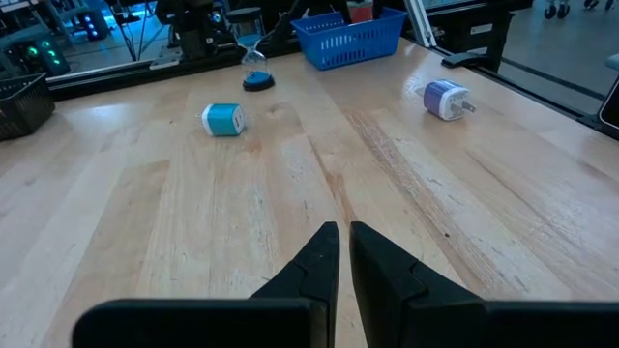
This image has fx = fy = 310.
Which is farther away in this picture, the spot at pixel <490, 82> or the spot at pixel <342, 249>?
Answer:
The spot at pixel <490, 82>
Which is farther away in this picture, the spot at pixel <549, 119> or the spot at pixel <21, 311>?
Answer:
The spot at pixel <549, 119>
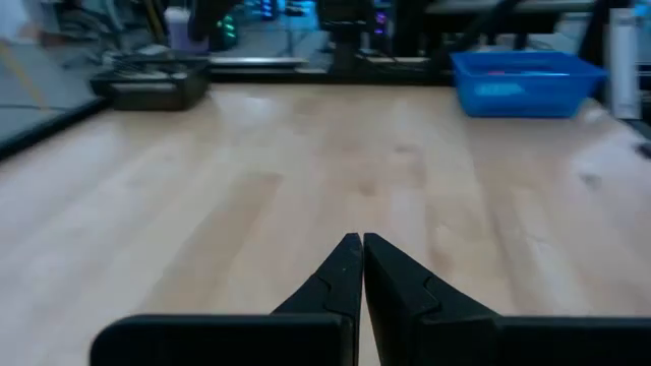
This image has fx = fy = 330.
Which is farther away in this picture, the spot at pixel <599, 182> or the spot at pixel <471, 119>?
Answer:
The spot at pixel <471, 119>
Which is farther away in this picture, the spot at pixel <594, 288> or the spot at pixel <52, 122>?
Answer:
The spot at pixel <52, 122>
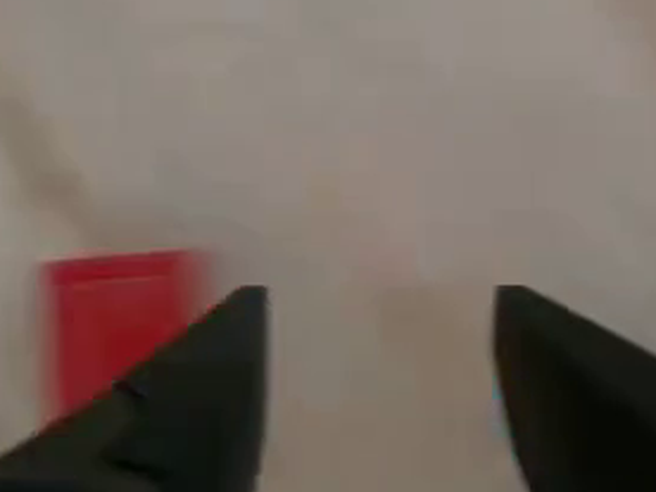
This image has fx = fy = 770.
Which is farther away in this picture, the spot at pixel <628, 452> or the spot at pixel <407, 131>?
Answer:
The spot at pixel <407, 131>
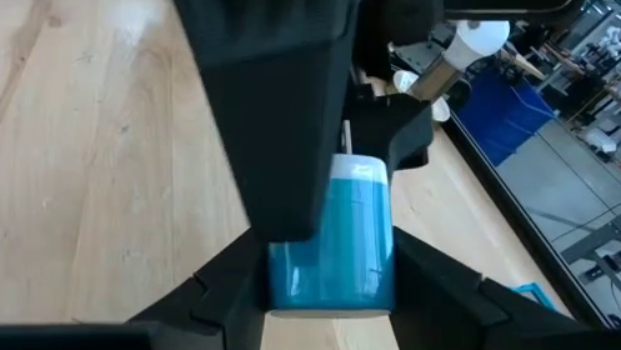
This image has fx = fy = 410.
Which is farther away in this picture, the spot at pixel <561, 181> or the spot at pixel <572, 126>?
Answer:
The spot at pixel <572, 126>
